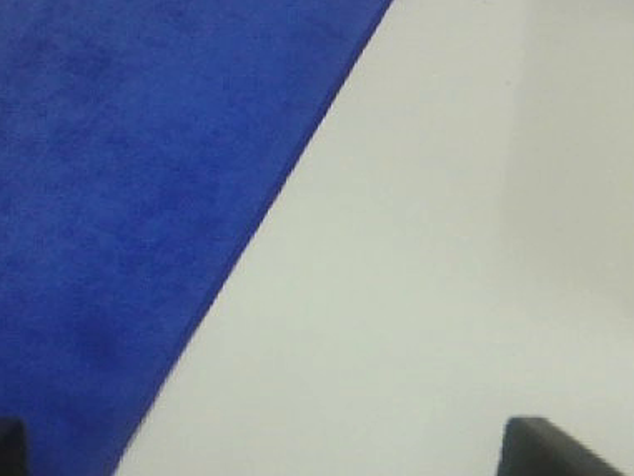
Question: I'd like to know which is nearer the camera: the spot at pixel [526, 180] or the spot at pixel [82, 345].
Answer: the spot at pixel [82, 345]

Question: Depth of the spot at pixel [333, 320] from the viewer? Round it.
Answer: roughly 0.42 metres

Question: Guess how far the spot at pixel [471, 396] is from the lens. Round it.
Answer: roughly 0.40 metres

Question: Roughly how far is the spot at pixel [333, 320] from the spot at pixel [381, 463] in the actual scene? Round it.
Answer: roughly 0.08 metres

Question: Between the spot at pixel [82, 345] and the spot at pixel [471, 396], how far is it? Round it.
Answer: roughly 0.19 metres

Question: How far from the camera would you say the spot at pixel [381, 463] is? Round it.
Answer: roughly 0.38 metres

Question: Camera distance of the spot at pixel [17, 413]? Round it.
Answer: roughly 0.38 metres

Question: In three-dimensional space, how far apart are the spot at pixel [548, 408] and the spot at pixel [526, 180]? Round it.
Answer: roughly 0.15 metres

